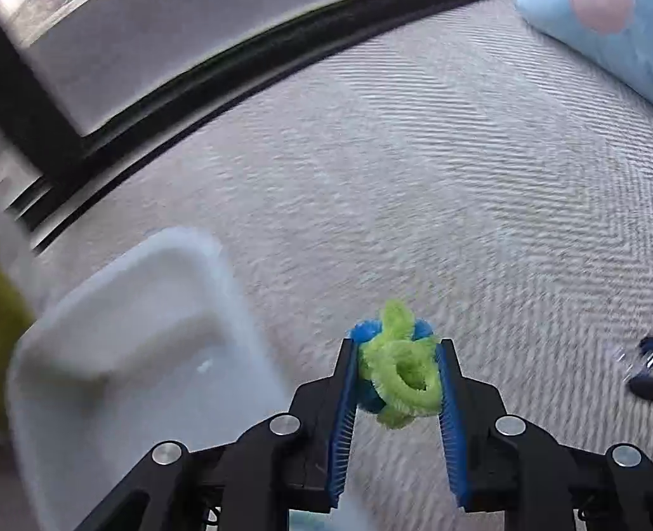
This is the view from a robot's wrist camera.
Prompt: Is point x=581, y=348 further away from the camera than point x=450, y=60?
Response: No.

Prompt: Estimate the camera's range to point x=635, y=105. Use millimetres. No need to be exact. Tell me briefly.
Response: Around 285 mm.

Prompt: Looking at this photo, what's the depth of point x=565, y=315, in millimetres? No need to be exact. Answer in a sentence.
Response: The camera is 225 mm from point x=565, y=315.

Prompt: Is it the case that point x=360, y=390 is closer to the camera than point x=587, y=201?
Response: Yes.

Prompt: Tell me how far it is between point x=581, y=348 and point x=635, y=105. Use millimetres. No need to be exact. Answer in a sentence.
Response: It comes to 279 mm.

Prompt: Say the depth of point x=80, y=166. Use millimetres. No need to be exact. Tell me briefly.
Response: 368 mm from the camera.

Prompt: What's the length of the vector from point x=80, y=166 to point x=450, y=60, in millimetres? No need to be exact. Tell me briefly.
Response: 420 mm

